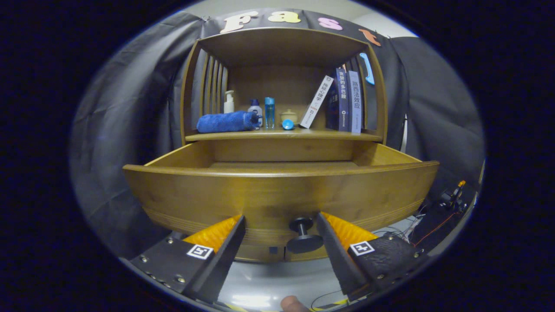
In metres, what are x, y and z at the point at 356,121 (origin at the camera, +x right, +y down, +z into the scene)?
(0.244, -0.151, 0.394)

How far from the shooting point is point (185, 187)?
12.7cm

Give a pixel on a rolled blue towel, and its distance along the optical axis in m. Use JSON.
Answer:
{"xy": [226, 122], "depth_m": 0.346}

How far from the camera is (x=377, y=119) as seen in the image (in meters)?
0.320

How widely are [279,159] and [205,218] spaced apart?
342 mm

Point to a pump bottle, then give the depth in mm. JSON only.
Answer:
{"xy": [229, 102], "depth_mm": 499}

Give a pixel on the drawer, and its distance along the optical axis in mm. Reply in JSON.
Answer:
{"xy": [277, 190], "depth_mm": 128}

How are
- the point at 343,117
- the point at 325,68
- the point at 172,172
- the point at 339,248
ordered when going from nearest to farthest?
the point at 339,248 < the point at 172,172 < the point at 343,117 < the point at 325,68

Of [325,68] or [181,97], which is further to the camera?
[325,68]

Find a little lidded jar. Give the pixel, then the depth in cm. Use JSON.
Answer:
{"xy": [288, 116], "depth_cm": 51.6}

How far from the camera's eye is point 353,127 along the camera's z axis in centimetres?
40.2

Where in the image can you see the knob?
[302,236]

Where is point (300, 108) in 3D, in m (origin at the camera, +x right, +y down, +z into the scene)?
(0.091, -0.286, 0.611)

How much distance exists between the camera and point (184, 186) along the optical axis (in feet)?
0.416

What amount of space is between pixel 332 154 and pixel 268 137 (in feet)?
0.815

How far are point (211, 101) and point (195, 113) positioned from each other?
0.243m

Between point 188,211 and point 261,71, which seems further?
point 261,71

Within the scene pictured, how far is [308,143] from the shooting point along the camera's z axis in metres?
0.439

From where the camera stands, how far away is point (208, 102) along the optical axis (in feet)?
1.334

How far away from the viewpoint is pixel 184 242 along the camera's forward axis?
6.5 centimetres

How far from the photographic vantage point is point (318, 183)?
0.127 metres

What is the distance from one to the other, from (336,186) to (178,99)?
859mm
